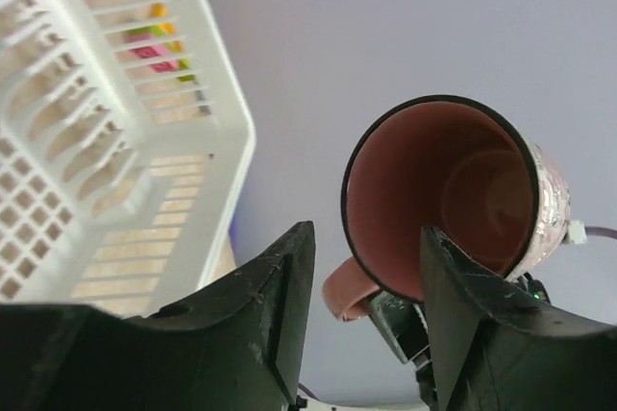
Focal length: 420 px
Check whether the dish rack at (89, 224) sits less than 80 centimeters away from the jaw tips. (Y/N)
Y
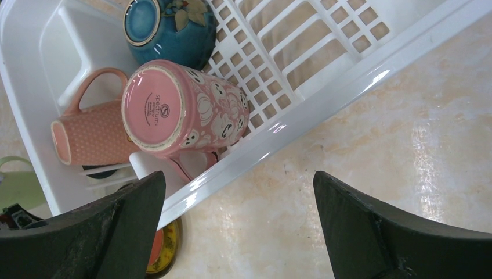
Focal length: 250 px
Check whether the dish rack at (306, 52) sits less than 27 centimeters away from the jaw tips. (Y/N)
Y
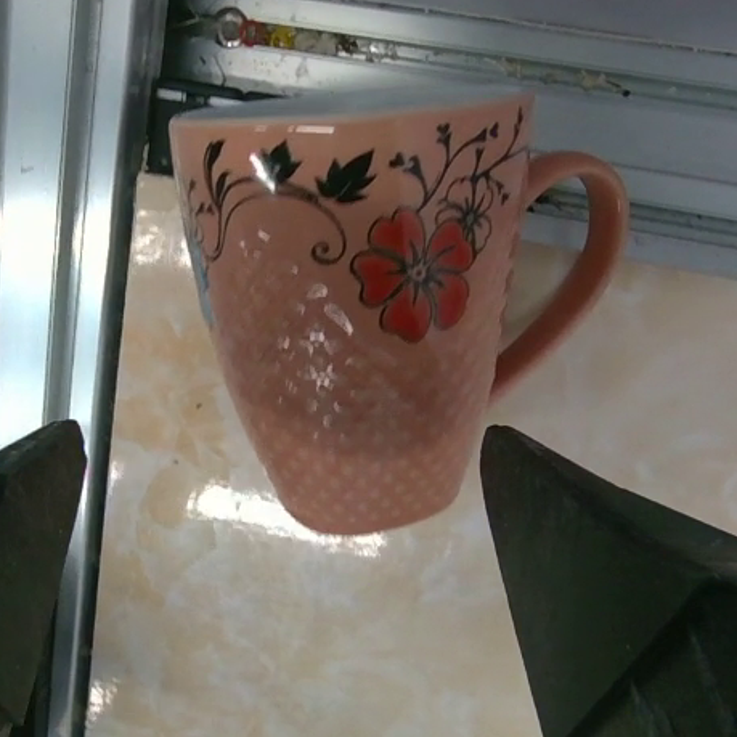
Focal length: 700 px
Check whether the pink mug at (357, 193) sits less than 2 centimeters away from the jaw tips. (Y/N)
N
